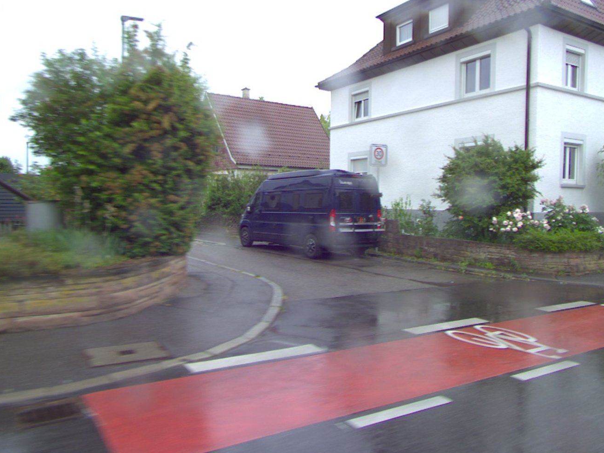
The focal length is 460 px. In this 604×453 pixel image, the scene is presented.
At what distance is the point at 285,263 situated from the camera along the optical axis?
11739 mm

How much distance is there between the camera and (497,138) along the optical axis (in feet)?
49.7

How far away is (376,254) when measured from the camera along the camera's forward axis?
14715mm

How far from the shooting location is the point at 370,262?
12464 millimetres

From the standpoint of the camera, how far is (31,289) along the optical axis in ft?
16.0

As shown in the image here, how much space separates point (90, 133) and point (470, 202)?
34.1 feet

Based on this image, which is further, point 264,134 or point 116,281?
point 264,134

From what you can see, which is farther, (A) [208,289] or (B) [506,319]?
(B) [506,319]

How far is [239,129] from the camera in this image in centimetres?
3074

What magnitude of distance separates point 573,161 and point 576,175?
467 mm

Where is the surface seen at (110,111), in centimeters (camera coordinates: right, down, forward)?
(-279, -161, 640)

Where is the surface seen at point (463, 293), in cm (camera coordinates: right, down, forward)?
(436, 174, 1283)

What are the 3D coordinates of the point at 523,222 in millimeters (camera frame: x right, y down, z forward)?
(5698, -112, 12264)

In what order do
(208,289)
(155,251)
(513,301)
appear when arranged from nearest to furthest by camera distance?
(155,251), (208,289), (513,301)

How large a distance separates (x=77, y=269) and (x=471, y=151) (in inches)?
453

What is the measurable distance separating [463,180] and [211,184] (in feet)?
27.8

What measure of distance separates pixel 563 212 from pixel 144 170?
36.4 feet

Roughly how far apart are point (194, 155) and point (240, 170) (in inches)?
881

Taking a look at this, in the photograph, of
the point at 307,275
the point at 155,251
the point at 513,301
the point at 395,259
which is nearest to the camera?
the point at 155,251

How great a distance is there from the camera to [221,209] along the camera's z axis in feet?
78.9

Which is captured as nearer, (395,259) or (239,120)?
(395,259)

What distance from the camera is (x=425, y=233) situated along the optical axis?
45.3 ft

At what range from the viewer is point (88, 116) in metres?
6.62
